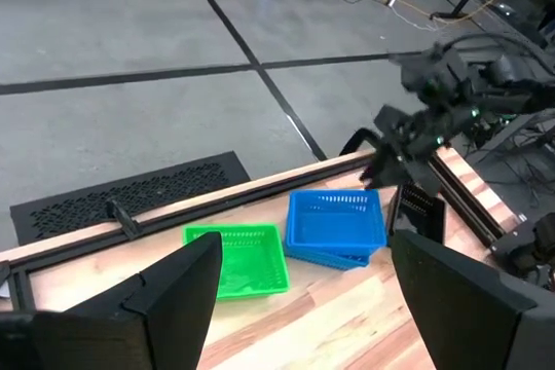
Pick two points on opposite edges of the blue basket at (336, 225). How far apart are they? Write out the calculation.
True span ~ 12.0 cm
Edge pixels: (336, 190), (336, 254)
Span in the image = 254 - 190 = 64 px
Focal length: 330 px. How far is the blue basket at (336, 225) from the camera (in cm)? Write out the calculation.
Distance from the camera = focal length * true span / span in the image = 330 * 12.0 / 64 = 61.9 cm
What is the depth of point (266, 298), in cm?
55.0
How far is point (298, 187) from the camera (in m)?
0.712
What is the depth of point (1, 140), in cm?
148.3
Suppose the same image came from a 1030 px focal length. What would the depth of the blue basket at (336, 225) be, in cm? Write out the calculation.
Distance from the camera = focal length * true span / span in the image = 1030 * 12.0 / 64 = 193.1 cm
